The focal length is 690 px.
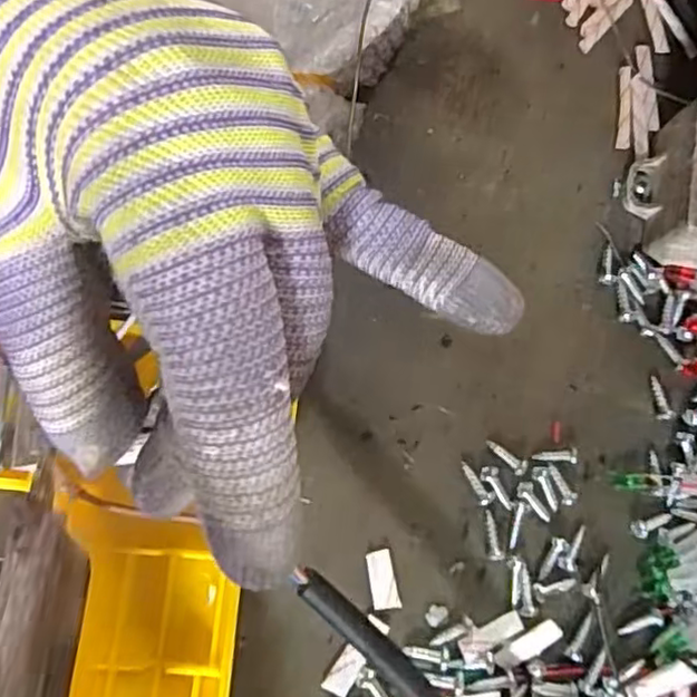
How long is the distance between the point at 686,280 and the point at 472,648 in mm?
133

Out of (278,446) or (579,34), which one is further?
(579,34)

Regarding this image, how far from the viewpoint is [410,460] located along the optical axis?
0.739 feet

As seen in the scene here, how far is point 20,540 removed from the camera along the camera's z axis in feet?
0.536

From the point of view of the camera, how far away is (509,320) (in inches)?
6.37

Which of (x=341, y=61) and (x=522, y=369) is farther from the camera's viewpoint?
(x=522, y=369)

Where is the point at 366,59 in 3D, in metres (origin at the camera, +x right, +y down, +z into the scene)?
(0.006, -0.094, 0.212)

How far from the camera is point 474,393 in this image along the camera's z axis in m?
0.229

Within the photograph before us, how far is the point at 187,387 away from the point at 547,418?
0.481ft

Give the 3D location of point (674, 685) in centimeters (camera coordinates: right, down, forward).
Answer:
(9.4, 9.5, 21.7)

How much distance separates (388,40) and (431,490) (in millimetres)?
146

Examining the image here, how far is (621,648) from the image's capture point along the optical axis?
0.224 metres

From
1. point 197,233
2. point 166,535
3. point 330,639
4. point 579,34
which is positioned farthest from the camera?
point 579,34

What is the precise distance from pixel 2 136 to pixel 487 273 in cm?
10.5

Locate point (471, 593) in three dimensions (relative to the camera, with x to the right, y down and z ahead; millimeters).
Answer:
(37, 72, 223)

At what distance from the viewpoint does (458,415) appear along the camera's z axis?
0.228 metres

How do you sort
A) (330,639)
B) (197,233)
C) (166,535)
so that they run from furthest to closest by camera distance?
(330,639)
(166,535)
(197,233)

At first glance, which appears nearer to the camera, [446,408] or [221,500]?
[221,500]

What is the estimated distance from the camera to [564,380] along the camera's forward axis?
9.13 inches

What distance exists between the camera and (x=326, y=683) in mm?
216

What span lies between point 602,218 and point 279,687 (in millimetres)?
178

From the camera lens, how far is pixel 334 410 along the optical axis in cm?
22.4
